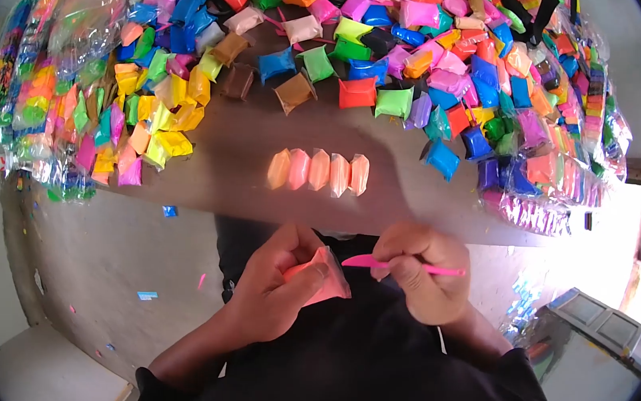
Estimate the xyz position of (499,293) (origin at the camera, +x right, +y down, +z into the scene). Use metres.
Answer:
(1.093, 0.572, 1.122)

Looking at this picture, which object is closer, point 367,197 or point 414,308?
point 414,308

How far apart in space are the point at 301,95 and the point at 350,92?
7.0 centimetres

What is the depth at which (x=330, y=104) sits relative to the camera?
349mm

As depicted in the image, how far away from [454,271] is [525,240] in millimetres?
406

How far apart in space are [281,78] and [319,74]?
5.9 cm

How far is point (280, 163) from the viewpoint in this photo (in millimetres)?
313

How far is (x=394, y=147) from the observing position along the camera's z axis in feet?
1.188

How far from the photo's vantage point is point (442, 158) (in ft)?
1.132

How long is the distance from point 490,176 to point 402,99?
8.17 inches

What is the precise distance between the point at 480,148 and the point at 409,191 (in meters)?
0.147

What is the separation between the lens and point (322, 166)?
1.034 ft

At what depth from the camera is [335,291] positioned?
22.1cm

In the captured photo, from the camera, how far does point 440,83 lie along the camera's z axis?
1.051 ft

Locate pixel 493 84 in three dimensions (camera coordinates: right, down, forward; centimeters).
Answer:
(29.4, -19.2, 30.4)

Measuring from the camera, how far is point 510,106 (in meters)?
0.319

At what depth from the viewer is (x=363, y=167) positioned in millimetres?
314

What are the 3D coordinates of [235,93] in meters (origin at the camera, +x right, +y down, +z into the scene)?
(-0.126, -0.159, 0.327)

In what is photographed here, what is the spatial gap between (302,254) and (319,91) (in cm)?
24.2

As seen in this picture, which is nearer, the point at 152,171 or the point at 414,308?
the point at 414,308
